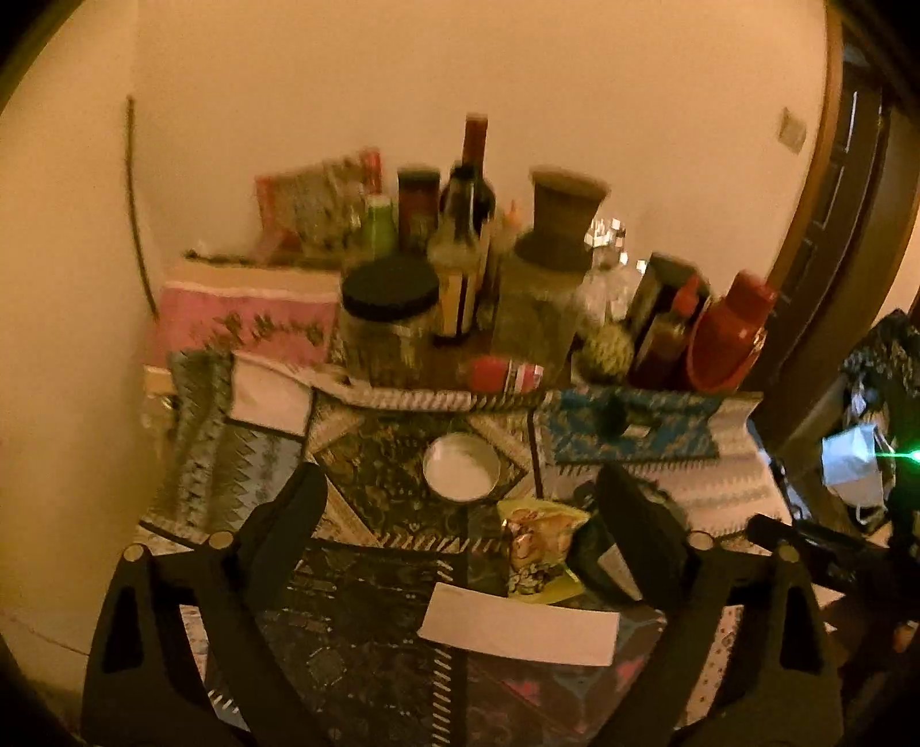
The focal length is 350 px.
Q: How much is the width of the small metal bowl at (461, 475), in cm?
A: My estimate is 7.4 centimetres.
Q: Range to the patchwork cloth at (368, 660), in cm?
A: The patchwork cloth at (368, 660) sits about 19.8 centimetres away.
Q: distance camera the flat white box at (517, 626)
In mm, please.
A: It's 217 millimetres away.
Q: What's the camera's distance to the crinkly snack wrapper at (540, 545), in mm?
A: 256 millimetres or so.
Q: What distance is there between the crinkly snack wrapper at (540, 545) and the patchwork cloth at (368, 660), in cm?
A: Close to 17.0 centimetres.
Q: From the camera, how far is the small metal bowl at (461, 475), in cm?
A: Maybe 31.8 centimetres.
